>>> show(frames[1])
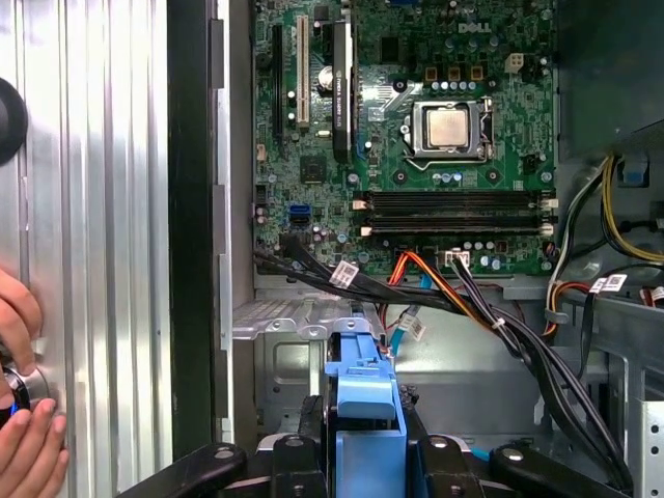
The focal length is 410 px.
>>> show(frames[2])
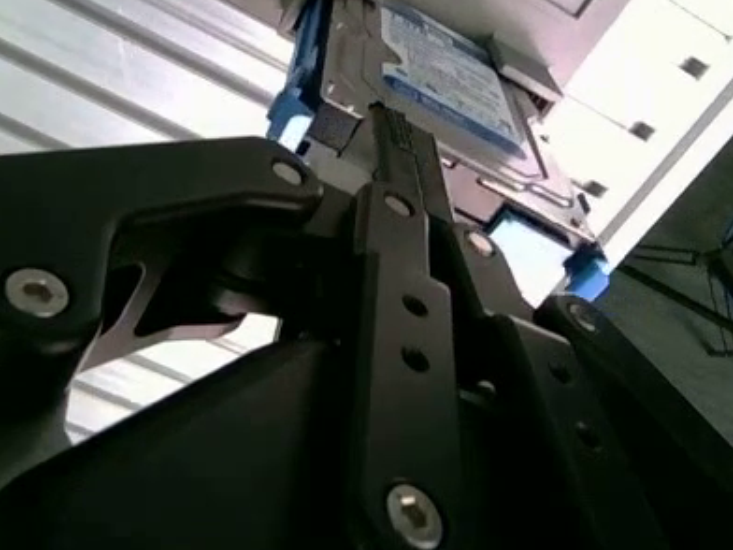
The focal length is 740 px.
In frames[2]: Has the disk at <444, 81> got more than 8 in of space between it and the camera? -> Yes
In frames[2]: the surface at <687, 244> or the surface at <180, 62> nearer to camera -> surface at <180, 62>
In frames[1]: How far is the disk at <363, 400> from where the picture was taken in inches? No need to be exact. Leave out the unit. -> 5
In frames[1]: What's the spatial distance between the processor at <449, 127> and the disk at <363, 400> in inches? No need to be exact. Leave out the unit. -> 10
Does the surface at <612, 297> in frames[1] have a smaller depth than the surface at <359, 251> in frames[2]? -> No
